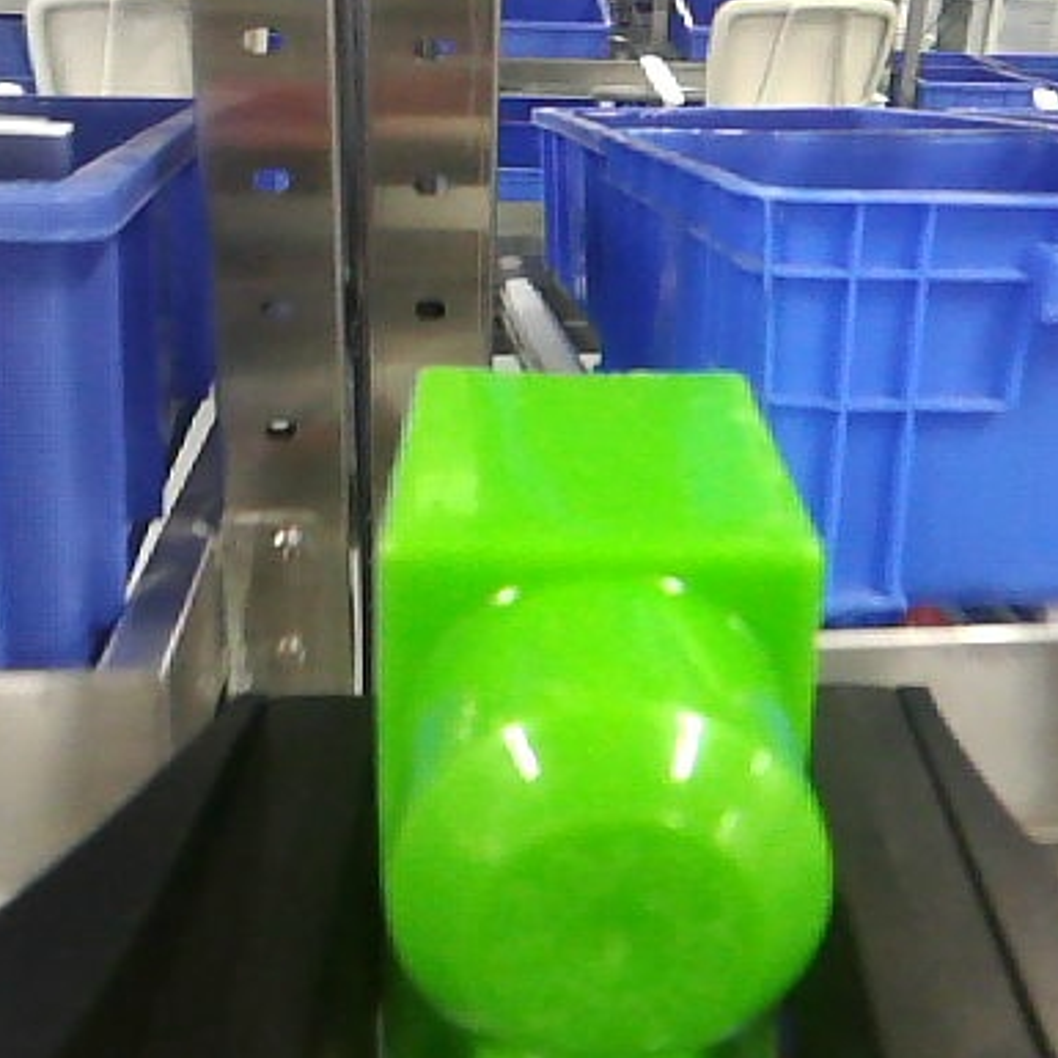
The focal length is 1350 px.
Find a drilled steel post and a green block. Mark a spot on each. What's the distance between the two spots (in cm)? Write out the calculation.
Drilled steel post: pixel (344, 207), depth: about 50.6 cm
Green block: pixel (594, 539), depth: about 8.8 cm
Offset across the image: about 11.3 cm
Depth offset = 50.6 - 8.8 = 41.8 cm
Total distance = sqrt(offset across the image^2 + depth offset^2) = sqrt(11.3^2 + 41.8^2) = 43.3 cm
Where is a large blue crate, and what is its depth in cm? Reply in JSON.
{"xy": [1029, 344], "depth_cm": 49.8}
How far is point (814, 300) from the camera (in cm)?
48.3
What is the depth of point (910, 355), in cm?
48.9
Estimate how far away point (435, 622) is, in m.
0.088
